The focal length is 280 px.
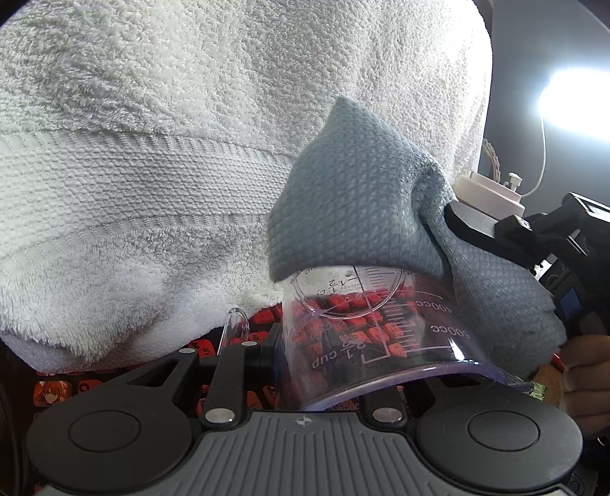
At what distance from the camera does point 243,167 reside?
0.152m

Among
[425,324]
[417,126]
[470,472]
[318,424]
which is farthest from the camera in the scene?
[417,126]

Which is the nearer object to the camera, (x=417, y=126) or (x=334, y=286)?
(x=334, y=286)

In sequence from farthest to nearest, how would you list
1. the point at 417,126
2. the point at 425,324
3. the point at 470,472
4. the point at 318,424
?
the point at 417,126, the point at 425,324, the point at 318,424, the point at 470,472

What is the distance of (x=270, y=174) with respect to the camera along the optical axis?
169mm

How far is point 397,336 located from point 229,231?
0.118 meters

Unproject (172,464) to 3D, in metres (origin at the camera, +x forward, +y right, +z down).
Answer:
(0.041, -0.027, 0.040)

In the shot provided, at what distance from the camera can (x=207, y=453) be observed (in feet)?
0.152

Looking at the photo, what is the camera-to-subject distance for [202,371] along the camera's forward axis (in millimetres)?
91

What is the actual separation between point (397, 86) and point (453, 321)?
21.7cm

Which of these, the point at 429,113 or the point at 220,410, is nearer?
the point at 220,410

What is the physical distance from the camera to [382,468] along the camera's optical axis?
0.043 m

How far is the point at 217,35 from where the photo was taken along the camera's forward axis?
10.5 centimetres

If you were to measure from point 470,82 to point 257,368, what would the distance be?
0.423 meters

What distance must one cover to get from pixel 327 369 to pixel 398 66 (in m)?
0.247

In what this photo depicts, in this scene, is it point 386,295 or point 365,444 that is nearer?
point 365,444

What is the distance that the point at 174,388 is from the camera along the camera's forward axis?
6.8 cm

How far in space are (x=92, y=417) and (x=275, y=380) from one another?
2.49 inches

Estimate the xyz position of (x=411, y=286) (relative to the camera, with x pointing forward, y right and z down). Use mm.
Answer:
(96, 37, 9)

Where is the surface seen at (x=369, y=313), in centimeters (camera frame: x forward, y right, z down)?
(8.7, 2.0, 1.6)

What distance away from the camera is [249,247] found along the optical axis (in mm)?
180

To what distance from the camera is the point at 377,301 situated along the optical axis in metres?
0.090
